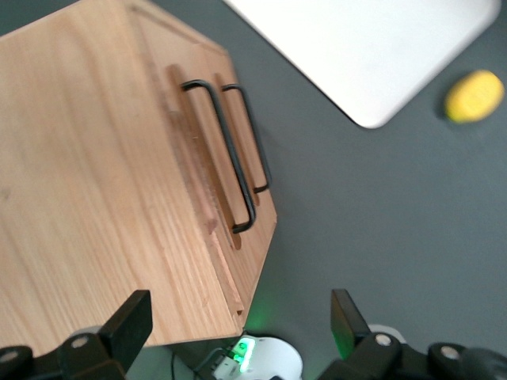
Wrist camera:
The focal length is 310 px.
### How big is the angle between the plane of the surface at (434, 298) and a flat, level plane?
0°.

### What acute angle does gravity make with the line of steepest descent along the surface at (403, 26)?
90°.

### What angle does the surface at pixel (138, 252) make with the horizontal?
1°.

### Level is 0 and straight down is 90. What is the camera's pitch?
71°.

